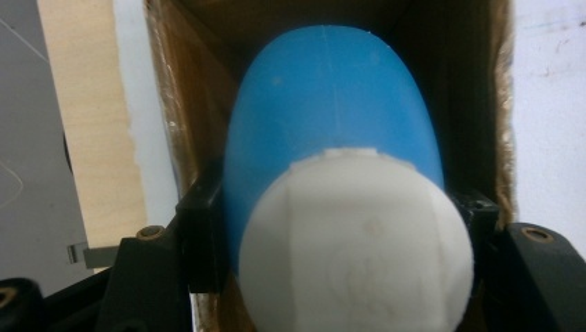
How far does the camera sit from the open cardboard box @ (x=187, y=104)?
10.3 centimeters
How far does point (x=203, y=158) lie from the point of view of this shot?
9.1 centimeters
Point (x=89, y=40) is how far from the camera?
28.1 centimeters
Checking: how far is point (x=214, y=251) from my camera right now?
7.6 centimeters
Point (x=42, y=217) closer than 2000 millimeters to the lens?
yes
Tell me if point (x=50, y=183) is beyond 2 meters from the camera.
no
